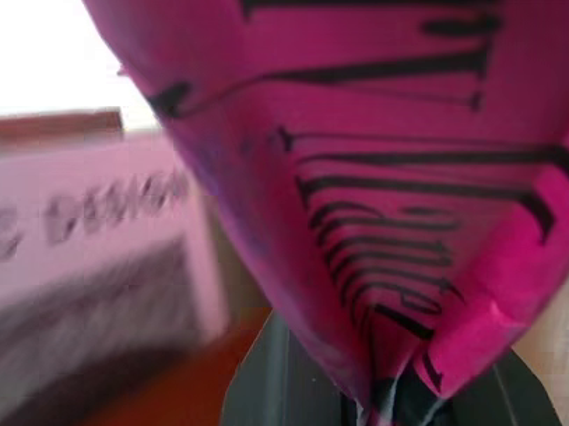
Query: Which one's nearer, point [122, 321] or point [18, 271]?
Result: point [18, 271]
Query: Which one's nearer, point [358, 0] or point [122, 317]?
Result: point [358, 0]
Query: Which one's nearer, point [151, 185] or point [340, 355]?
Result: point [340, 355]
Query: What distance separates point [167, 211] from the camera, in centimetres?
Result: 21.4
Query: What's the length of the vector from point [340, 355] to point [167, 211], in centimetres?
Result: 16.0
Query: Please estimate how far point [18, 271] lies from point [151, 185]. (Unit: centimetres)
Result: 6.0
Query: Could you tell me how far apart point [122, 317] and point [358, 0] really are, in centimetres?
Result: 17.1
